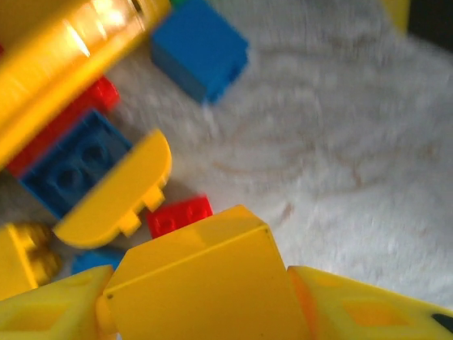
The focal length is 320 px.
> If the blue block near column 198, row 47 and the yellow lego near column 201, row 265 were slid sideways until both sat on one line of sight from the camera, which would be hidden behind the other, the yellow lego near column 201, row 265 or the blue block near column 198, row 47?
The blue block
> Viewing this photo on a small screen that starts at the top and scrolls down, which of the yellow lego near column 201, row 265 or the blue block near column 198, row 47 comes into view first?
The blue block
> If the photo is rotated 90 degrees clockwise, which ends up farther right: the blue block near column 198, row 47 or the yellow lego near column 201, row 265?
The blue block
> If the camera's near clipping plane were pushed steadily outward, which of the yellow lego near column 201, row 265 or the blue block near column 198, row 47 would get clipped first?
The yellow lego
